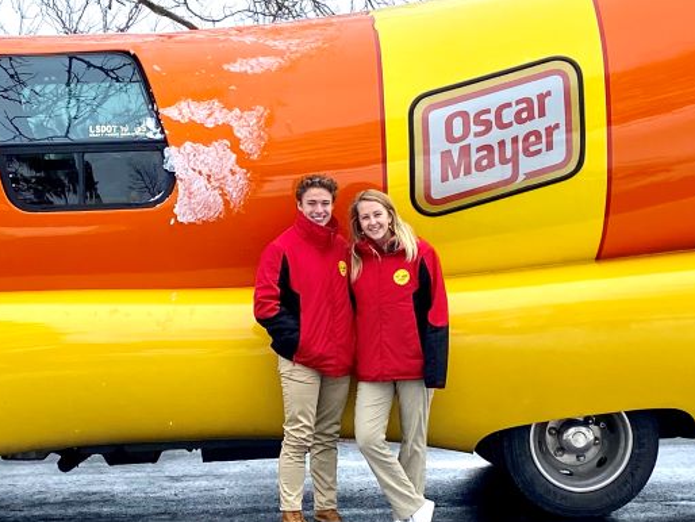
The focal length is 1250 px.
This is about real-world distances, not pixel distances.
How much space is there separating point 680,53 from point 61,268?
312cm

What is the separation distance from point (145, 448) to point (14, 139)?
1.60 m

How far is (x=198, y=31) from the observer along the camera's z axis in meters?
6.36

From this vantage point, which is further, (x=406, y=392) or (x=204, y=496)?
(x=204, y=496)

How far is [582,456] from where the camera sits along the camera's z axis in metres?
6.13

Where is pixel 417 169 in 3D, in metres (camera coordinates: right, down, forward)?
(0.33, -0.44, 5.97)

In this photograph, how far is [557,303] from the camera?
5.88m

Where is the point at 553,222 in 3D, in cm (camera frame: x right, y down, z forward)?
(99, -19, 605)

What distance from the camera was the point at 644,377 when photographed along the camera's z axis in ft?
19.2

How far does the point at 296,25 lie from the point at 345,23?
0.27 meters

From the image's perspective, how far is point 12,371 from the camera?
571 cm

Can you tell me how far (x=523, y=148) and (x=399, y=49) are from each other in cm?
78

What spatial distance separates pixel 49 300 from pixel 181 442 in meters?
0.92

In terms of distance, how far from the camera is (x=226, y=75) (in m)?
6.06

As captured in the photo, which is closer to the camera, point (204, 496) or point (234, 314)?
point (234, 314)

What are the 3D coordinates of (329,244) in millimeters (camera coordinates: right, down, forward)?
(-83, -76, 5636)

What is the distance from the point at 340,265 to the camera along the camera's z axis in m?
5.65

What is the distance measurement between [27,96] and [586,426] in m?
3.13

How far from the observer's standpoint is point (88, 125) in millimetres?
5945

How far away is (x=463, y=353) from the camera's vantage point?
19.2 ft
